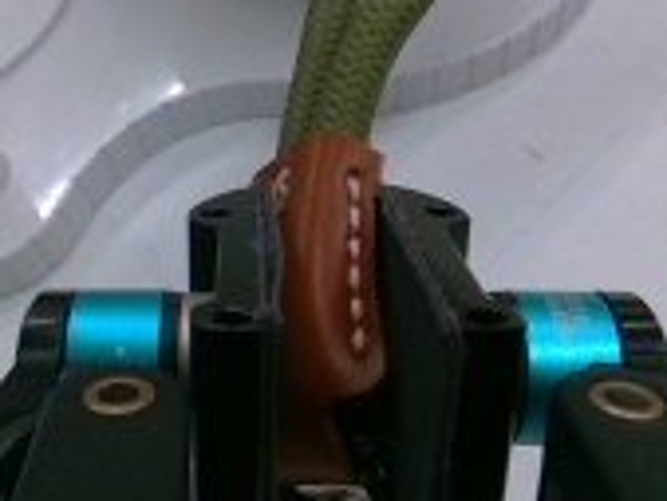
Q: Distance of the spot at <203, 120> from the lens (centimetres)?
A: Maybe 23.1 centimetres.
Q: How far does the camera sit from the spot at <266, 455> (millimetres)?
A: Its depth is about 80 millimetres.
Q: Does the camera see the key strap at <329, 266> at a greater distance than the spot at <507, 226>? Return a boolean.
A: false
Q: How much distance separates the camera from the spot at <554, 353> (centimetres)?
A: It's about 8.2 centimetres away.
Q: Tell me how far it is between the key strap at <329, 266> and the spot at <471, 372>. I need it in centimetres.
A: Around 2.2 centimetres.
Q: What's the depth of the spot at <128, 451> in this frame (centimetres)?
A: Depth: 6.4 centimetres.
